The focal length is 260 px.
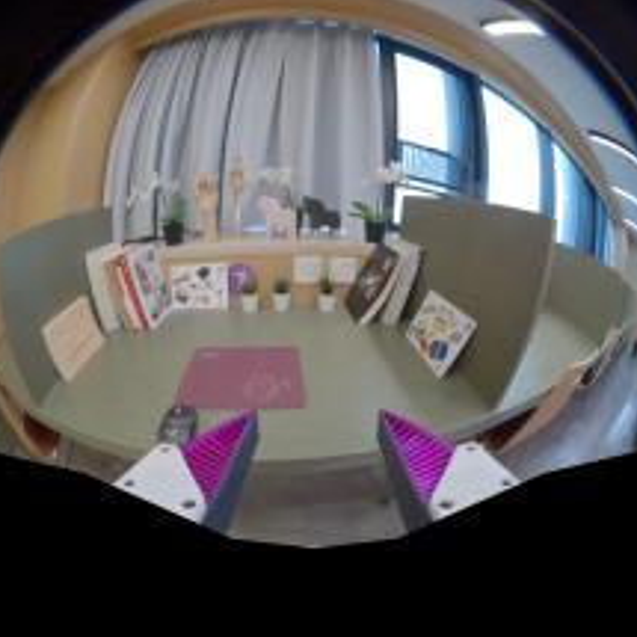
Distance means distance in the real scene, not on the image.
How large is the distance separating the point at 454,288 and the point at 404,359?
8.44 inches

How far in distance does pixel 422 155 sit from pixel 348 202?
0.651m

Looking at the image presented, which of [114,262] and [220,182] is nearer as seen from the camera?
[114,262]

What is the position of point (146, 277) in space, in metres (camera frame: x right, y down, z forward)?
(-0.535, -0.127, 0.672)

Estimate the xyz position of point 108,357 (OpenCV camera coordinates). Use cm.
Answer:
(-57.5, 11.0, 52.6)

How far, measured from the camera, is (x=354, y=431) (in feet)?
1.355

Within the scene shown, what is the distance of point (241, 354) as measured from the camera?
604mm

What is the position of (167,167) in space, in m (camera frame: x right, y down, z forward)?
(-0.681, -0.680, 0.868)

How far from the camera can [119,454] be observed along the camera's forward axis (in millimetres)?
314

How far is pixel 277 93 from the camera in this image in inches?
35.18

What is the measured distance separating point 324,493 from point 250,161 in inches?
60.29

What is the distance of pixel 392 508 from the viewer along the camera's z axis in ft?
2.810

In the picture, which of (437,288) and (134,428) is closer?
(134,428)

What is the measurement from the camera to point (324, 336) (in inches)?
27.87

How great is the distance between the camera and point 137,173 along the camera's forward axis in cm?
82.9

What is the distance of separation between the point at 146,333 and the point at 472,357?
2.884 ft

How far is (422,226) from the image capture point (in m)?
0.679

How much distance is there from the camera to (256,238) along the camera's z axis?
88.2 centimetres

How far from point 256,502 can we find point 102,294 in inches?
39.09

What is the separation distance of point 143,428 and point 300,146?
3.856 ft

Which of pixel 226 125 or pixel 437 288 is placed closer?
pixel 437 288

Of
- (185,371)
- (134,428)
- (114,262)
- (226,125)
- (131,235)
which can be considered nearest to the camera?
(134,428)

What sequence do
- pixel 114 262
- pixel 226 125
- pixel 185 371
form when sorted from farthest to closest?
pixel 226 125
pixel 114 262
pixel 185 371
